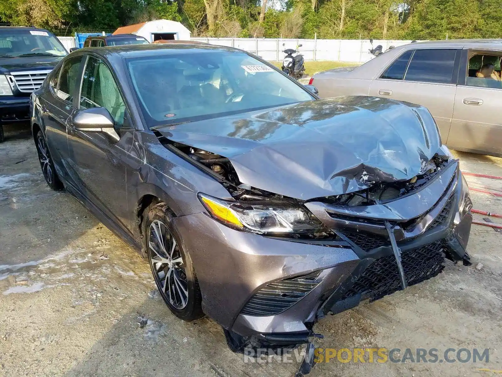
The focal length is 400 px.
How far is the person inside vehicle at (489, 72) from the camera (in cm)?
529.3
